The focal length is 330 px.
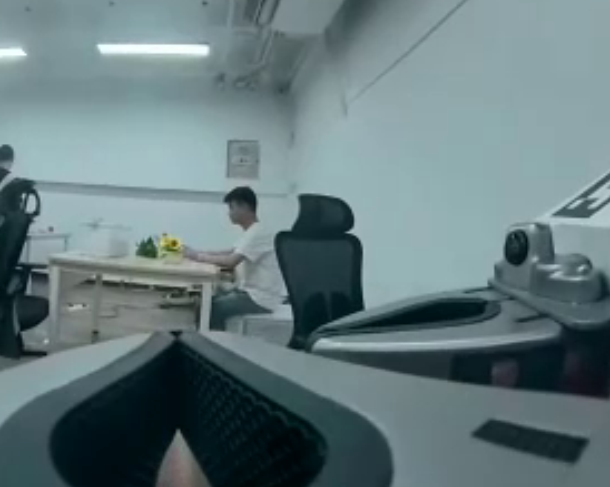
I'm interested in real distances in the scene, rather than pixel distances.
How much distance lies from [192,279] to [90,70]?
12.780 ft

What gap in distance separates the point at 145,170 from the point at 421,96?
3.52 m

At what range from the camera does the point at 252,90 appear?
15.007ft

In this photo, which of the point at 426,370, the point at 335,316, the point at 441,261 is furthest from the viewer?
the point at 441,261

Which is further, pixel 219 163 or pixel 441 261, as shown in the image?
pixel 219 163

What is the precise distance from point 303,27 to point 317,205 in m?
2.12

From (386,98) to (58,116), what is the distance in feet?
13.65

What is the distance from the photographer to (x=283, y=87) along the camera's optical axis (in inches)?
186.20

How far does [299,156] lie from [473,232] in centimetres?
306.5

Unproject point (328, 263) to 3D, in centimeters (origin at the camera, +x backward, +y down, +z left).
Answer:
(-167.0, 9.4, -11.0)

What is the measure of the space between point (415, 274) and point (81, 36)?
14.386ft

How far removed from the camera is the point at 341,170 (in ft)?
10.78

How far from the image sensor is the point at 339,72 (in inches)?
124.87

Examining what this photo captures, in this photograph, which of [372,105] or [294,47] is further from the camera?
[294,47]

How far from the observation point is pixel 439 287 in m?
2.04

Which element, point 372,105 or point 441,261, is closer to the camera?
point 441,261

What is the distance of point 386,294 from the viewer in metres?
2.59

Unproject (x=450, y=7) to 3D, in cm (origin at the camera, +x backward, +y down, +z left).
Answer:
(-166.2, -121.7, -90.8)

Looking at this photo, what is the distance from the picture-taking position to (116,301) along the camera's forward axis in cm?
356.8

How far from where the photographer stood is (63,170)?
3.66 meters

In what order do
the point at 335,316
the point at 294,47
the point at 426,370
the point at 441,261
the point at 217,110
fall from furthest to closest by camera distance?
the point at 217,110
the point at 294,47
the point at 441,261
the point at 335,316
the point at 426,370

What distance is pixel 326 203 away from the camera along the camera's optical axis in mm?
1687

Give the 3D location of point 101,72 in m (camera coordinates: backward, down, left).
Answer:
(-3.670, -2.396, 2.722)
